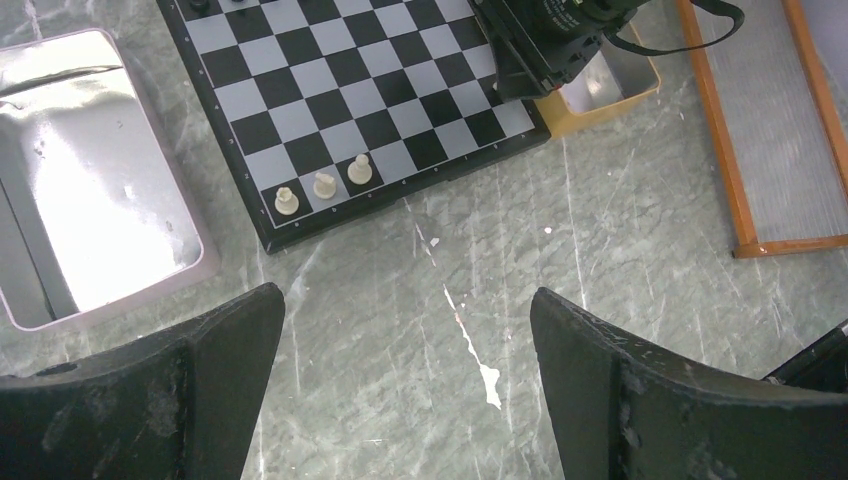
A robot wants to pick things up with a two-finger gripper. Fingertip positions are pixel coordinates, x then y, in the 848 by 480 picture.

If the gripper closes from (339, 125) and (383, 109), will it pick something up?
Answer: No

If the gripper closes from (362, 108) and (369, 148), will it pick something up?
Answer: No

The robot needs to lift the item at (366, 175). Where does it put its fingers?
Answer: [[353, 196], [366, 146]]

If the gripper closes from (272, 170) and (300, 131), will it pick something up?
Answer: No

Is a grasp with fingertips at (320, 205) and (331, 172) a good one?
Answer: Yes

